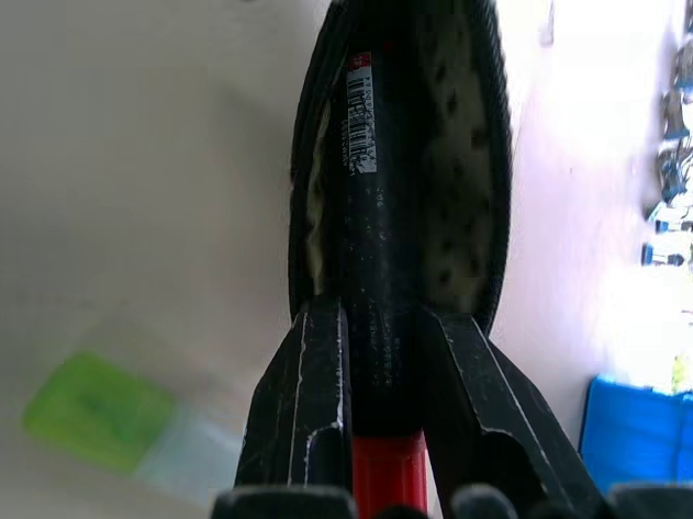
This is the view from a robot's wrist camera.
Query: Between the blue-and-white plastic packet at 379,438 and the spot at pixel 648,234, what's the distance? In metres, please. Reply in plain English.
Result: This photo doesn't show any blue-and-white plastic packet.
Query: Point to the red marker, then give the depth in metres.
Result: 366,217, 0.099 m
